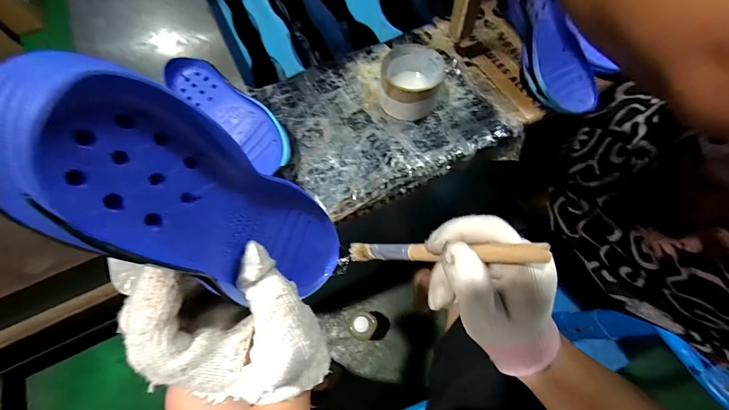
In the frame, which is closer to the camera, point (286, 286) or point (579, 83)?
point (286, 286)

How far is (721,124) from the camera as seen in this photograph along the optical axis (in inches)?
7.77

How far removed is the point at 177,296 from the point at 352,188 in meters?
0.25

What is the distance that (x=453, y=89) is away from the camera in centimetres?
43.6

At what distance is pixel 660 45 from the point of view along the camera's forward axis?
204mm

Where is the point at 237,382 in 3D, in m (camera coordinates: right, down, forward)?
(-0.071, 0.099, 0.175)

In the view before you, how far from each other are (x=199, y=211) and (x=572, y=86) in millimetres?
471

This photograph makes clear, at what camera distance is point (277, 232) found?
22.1 centimetres

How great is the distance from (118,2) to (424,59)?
1.648 ft

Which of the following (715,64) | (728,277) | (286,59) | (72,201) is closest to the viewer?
(72,201)

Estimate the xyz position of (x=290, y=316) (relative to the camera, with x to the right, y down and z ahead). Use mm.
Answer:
(-44, 67, 186)

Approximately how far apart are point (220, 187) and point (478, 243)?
0.494ft

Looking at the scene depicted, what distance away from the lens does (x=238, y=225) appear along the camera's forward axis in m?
0.18

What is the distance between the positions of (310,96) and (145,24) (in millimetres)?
302

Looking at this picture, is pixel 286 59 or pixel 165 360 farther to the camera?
pixel 286 59

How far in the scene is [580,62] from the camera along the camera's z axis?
409 mm

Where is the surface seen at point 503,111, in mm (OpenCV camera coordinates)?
(189, -127, 423)

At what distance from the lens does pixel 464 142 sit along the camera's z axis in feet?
1.31

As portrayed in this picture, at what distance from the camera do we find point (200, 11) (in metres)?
0.51

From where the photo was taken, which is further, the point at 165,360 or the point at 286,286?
the point at 286,286

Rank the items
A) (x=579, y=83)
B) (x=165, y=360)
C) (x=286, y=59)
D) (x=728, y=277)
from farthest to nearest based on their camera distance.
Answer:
(x=286, y=59) → (x=579, y=83) → (x=728, y=277) → (x=165, y=360)

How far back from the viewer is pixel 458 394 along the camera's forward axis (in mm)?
408

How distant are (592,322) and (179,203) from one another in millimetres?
645
